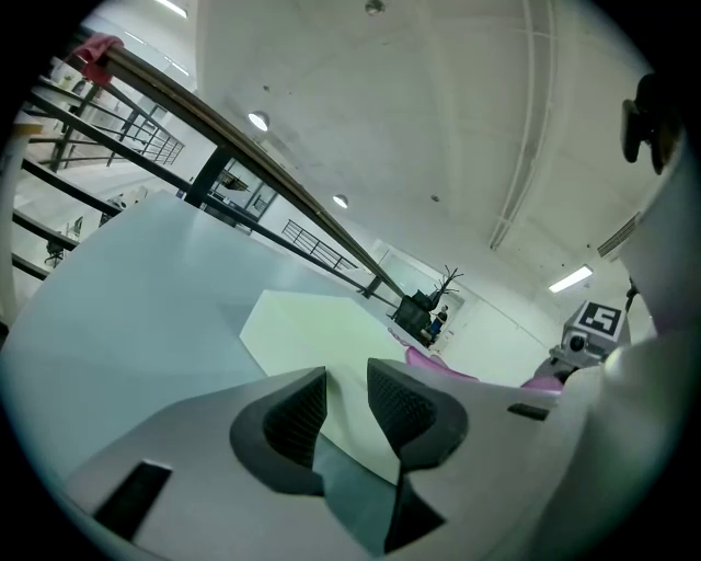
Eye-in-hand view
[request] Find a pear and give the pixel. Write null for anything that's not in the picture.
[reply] null
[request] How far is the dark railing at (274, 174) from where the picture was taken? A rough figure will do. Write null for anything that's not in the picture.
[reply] Approx. 52 cm.
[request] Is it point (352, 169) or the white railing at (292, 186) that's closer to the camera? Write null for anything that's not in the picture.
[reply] null
